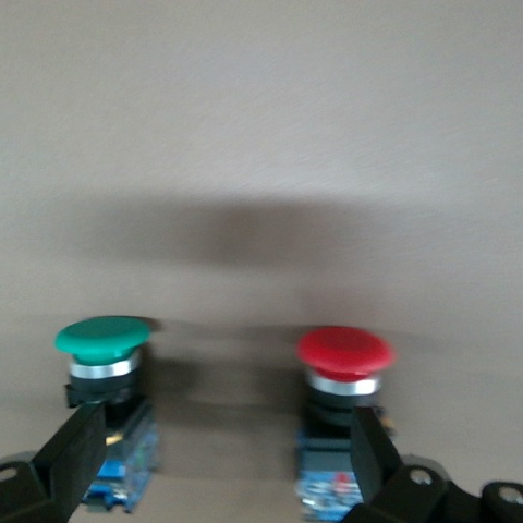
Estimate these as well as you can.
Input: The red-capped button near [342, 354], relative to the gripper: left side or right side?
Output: Looks like right.
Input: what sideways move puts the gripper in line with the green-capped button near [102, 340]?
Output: Should be 53mm left.
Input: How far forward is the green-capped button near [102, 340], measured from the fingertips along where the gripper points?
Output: The green-capped button near [102, 340] is 12mm ahead.
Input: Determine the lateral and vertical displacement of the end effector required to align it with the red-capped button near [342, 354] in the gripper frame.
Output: You'd move 44mm right and 22mm up.
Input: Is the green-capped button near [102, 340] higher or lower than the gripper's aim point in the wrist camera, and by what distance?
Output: Target offset 27mm up.
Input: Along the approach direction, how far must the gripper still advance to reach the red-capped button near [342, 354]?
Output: Estimated 7mm.
